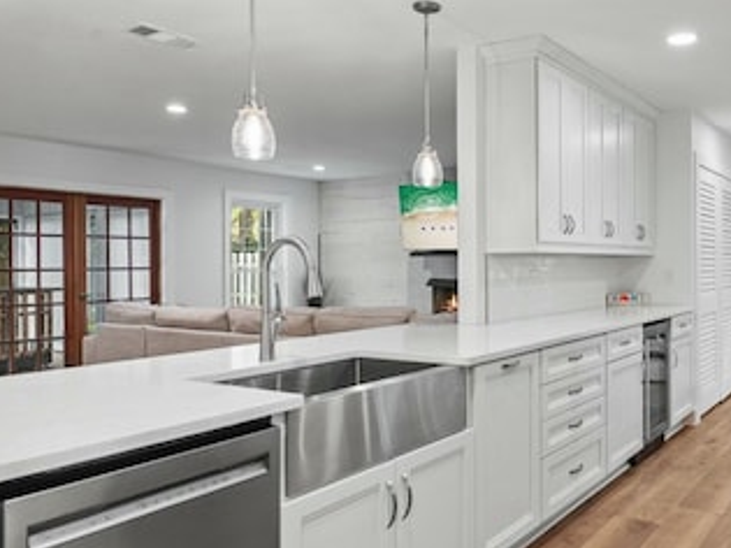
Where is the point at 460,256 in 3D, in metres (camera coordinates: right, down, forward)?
(0.51, -0.09, 3.64)

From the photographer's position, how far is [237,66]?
427 cm

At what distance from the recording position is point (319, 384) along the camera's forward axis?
8.84 ft

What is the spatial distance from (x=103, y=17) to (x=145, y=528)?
2.74 meters

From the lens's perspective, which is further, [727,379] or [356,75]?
[727,379]

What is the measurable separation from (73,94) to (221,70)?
1.33m

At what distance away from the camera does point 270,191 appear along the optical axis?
30.1 feet

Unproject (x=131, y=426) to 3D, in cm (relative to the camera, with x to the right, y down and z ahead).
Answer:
(-46, 31, 153)

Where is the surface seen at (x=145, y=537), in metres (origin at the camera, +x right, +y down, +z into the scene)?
(-0.42, 0.52, 1.49)

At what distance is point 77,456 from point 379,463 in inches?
36.5

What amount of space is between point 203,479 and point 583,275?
359 cm

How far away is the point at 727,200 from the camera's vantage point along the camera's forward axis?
222 inches

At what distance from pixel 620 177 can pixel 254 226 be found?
5652 mm

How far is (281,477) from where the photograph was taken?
70.3 inches

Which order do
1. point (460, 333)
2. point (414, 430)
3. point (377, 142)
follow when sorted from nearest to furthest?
point (414, 430), point (460, 333), point (377, 142)

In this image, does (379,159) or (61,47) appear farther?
(379,159)

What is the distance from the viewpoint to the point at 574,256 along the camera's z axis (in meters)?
4.42

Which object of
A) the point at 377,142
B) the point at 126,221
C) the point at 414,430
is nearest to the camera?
the point at 414,430

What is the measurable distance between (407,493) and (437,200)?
545 cm

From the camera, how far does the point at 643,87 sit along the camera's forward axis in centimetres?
430

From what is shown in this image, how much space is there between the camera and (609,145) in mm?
4274

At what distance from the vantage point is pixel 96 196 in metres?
7.63

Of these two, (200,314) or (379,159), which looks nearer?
(200,314)
